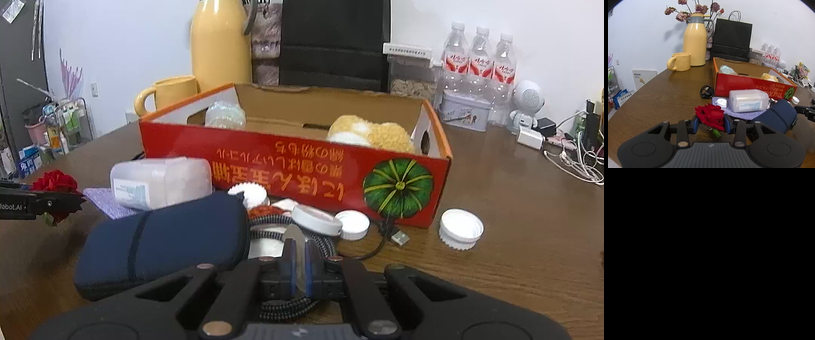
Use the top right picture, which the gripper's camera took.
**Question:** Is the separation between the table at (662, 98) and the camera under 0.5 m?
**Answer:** yes

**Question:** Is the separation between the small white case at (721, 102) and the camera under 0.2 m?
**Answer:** no

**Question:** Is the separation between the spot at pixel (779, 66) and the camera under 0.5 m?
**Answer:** no

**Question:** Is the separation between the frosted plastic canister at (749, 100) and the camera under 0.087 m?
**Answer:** no

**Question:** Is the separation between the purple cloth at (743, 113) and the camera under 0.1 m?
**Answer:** no

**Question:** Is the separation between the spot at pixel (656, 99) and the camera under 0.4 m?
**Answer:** yes

